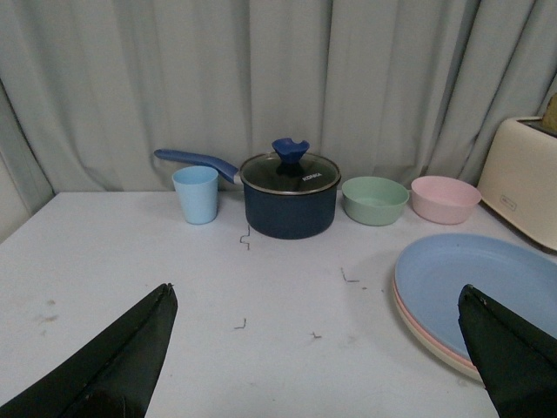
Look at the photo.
Q: Please say distance from gripper finger tip until the blue plate at pixel <436, 266>. Reply in plain English.
A: 44.8 centimeters, roughly.
